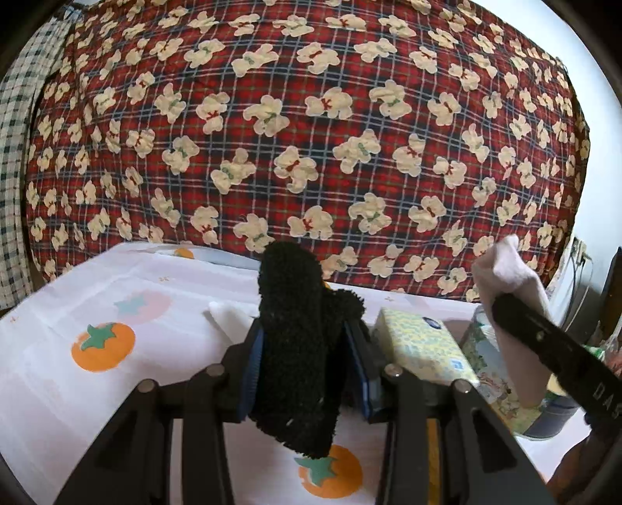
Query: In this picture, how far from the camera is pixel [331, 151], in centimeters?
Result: 34.8 cm.
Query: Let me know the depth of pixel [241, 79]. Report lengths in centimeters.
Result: 29.5 cm.
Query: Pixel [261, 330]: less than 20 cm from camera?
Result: Yes.
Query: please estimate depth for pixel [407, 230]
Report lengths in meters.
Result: 0.404 m.
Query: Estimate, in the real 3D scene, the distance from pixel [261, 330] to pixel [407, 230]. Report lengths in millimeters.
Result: 375 mm.
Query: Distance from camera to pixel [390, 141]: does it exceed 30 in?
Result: No.
